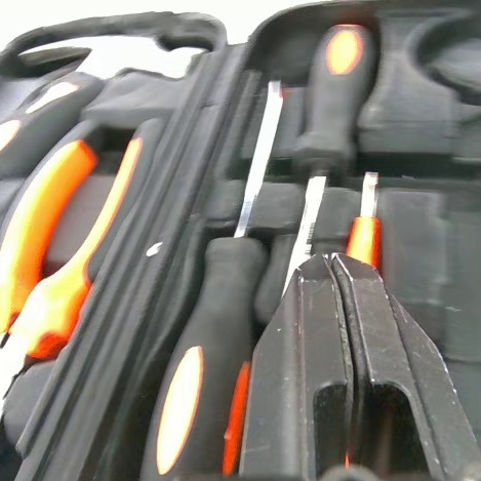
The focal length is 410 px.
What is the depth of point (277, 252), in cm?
12.9
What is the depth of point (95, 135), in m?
0.176
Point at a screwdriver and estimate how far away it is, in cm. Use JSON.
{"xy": [344, 61], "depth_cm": 16.9}
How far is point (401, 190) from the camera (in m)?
0.133
